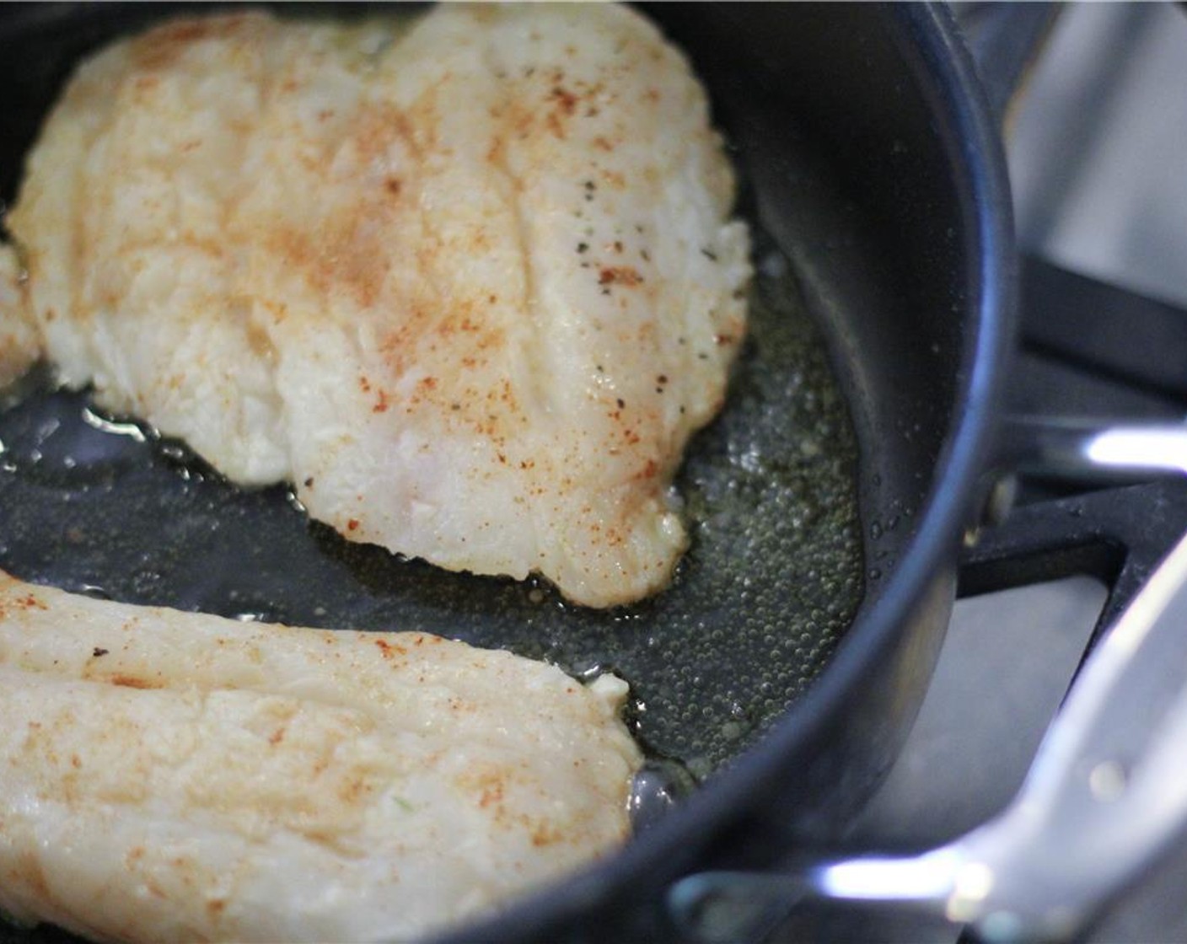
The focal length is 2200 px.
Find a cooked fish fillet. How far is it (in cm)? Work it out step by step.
Position in the image: (407, 270)
Opposite edges: (28, 164), (727, 366)
Size in pixels = √((727 - 28)² + (366 - 164)²) = 728 px
True size ≈ 12.5 cm
Distance from the camera = focal length · true size / size in pixels = 2200 · 12.5 / 728 = 37.8 cm
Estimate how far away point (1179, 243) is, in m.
0.418
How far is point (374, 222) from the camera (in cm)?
37.8
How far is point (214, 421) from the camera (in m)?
0.377
